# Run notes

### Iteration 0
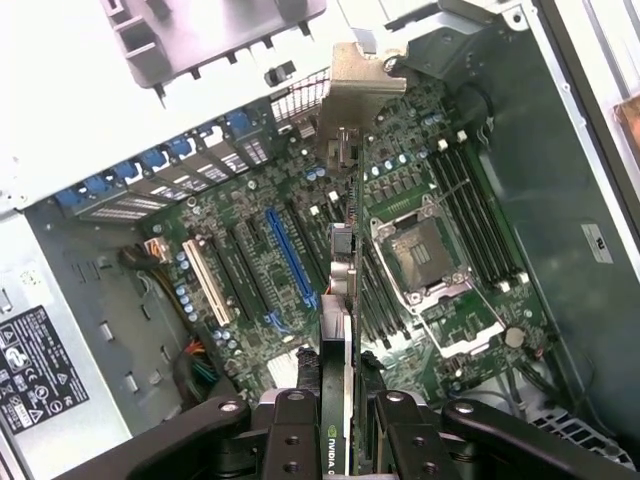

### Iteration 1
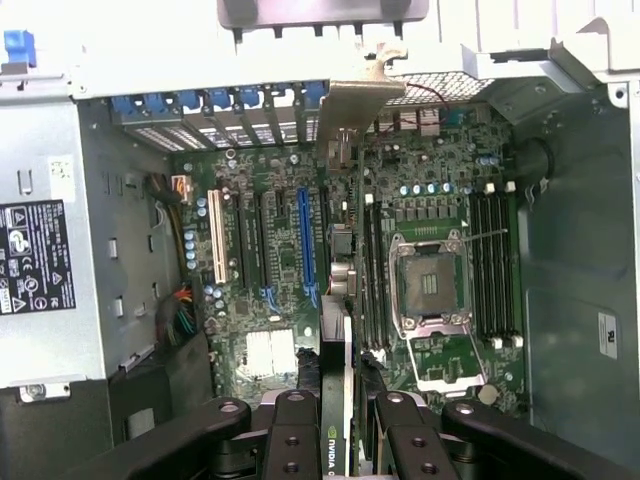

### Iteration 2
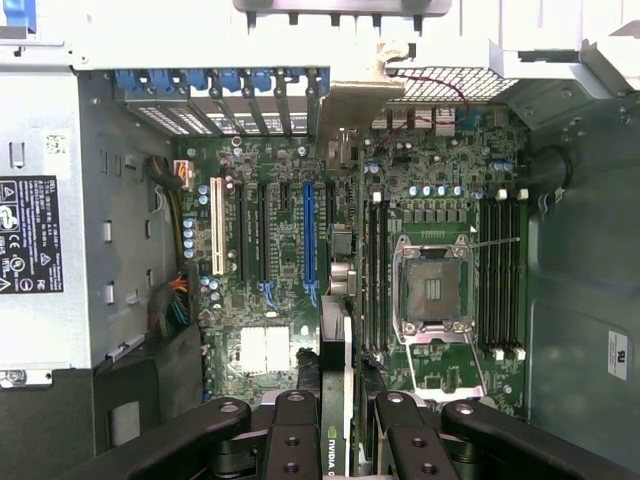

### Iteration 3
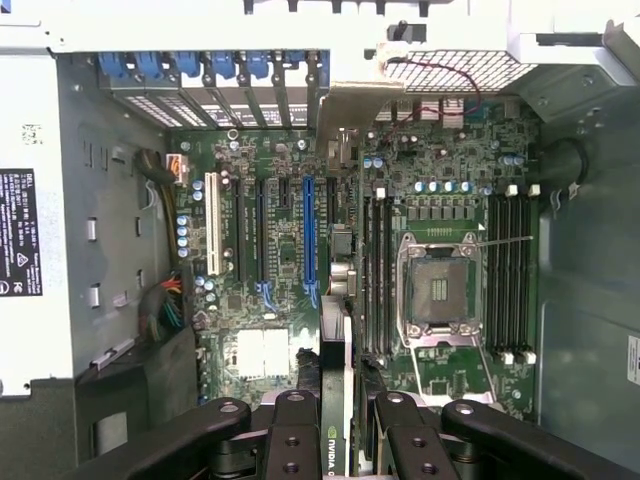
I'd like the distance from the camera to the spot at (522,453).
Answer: The spot at (522,453) sits about 0.084 meters away.
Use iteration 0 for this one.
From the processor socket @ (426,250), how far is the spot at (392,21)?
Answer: Just about 0.209 meters.
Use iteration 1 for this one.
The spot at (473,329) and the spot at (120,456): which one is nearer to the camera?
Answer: It looks like the spot at (120,456) is nearer.
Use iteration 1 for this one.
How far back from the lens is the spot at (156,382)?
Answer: The camera is 0.258 meters from the spot at (156,382).
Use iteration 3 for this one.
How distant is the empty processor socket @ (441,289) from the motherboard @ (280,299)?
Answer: Just about 0.144 meters.
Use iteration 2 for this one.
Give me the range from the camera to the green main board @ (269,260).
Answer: Around 0.364 meters.
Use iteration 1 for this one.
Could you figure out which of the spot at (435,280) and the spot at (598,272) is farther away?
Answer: The spot at (435,280) is the more distant one.
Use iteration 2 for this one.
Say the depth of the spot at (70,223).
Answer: Roughly 0.215 meters from the viewpoint.
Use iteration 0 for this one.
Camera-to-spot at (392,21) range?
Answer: Roughly 0.246 meters.
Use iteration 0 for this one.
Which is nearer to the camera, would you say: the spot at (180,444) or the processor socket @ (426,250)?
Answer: The spot at (180,444) is in front.
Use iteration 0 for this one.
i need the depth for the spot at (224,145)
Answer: Roughly 0.281 meters from the viewpoint.
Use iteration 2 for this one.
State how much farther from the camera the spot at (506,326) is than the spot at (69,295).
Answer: It's 0.156 meters farther away.
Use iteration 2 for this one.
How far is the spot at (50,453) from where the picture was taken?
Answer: 0.218 meters from the camera.
